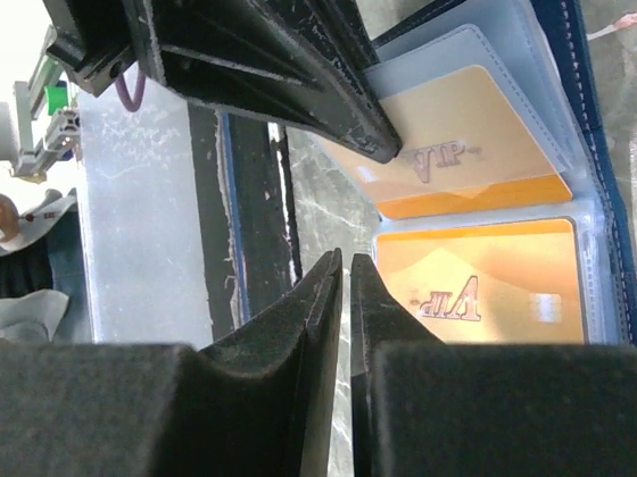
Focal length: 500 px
Work out how far left or right the gold card at 484,278 is from the claw. Measure in inches. Use a full sentence. The lateral shift required before the jaws line up with the gold card at 484,278 is 1.8 inches right.
